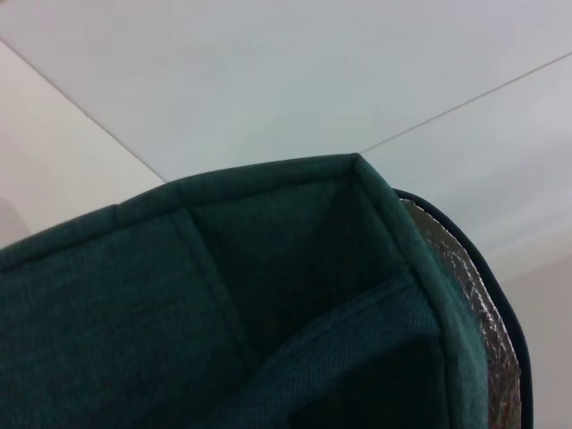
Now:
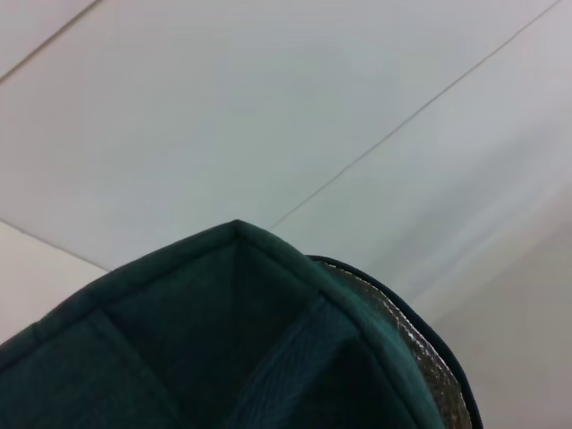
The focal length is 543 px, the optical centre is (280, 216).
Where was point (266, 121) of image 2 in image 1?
[350, 54]
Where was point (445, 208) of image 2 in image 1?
[500, 192]
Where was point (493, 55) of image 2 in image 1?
out of view
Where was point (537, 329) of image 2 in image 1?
[552, 334]
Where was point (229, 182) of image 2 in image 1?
[294, 112]
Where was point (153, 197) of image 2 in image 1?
[216, 108]
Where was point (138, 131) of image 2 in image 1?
[219, 35]
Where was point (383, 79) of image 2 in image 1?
[483, 38]
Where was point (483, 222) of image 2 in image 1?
[533, 215]
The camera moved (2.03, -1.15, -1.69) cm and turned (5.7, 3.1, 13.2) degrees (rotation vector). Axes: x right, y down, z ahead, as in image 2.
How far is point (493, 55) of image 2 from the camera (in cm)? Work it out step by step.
Match in image 1: out of view, so can't triangulate
Depth by eye: about 65.3 cm
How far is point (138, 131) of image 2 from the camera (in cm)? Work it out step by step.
Match in image 1: (219, 35)
Lens distortion: small
Without the rotation = (219, 35) rotated by (-5.7, -3.1, -13.2) degrees = (158, 113)
Parallax in x = 158 - 138 = 20 px
Pixels from centre = 158 - 280 = -122 px
Depth = (focal length * move right - pixels from centre * move ahead) / parallax = (543 * 2.03 - (-122) * (-1.69)) / 20 = (1102.29 - 206.18) / 20 = 896.11 / 20 = 44.8 cm
